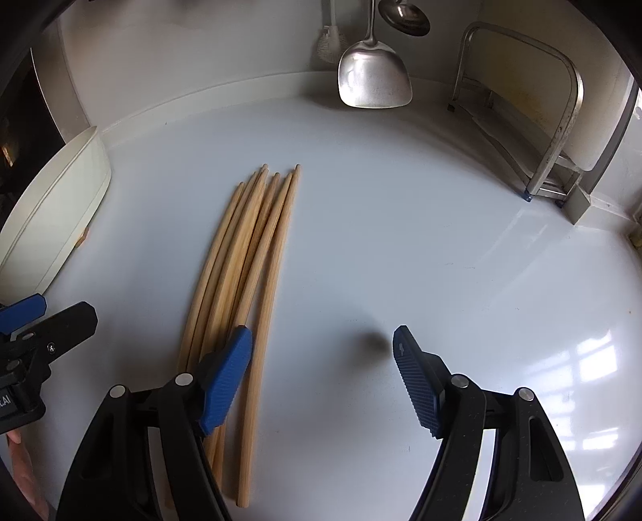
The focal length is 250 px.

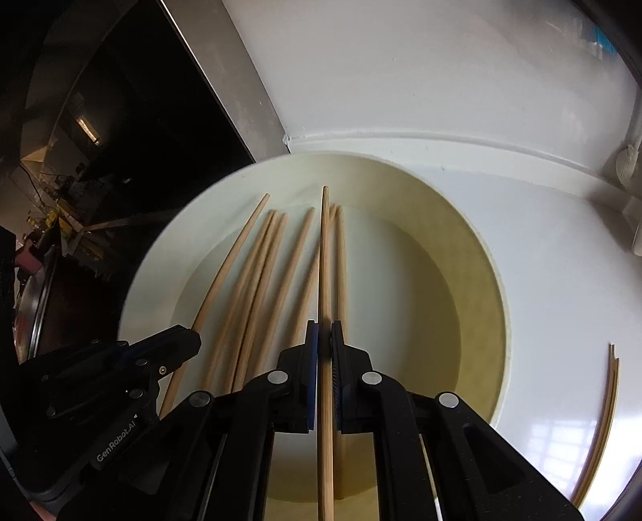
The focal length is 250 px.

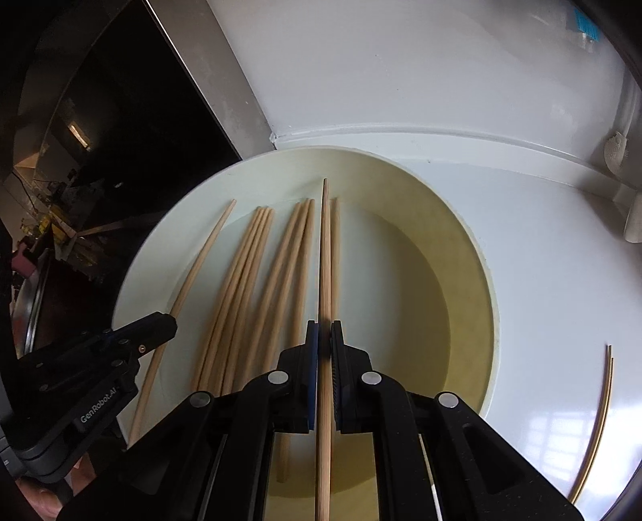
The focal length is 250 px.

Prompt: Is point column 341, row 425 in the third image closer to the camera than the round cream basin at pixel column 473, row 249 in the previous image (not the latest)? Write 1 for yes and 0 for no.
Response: 1

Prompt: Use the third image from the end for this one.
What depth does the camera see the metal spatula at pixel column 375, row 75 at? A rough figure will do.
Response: 9 inches.

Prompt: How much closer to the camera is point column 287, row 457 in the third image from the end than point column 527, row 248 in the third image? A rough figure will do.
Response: 3 inches.

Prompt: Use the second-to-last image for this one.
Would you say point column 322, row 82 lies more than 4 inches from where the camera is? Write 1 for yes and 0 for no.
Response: 1

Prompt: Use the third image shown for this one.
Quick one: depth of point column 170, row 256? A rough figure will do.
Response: 8 inches.

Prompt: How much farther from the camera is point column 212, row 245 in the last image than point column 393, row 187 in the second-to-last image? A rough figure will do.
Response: 3 inches.

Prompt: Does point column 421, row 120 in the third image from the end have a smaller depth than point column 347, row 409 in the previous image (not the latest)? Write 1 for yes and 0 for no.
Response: 0

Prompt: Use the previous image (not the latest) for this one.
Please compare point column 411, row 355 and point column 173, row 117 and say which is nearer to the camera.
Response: Point column 411, row 355.

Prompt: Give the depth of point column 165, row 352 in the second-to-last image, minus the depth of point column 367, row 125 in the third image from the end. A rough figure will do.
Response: -5 inches.

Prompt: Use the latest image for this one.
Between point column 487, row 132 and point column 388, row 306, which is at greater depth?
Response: Point column 487, row 132.

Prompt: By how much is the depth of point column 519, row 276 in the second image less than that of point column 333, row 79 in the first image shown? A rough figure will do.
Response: 4 inches.

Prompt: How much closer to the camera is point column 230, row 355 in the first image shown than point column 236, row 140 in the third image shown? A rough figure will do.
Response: 5 inches.

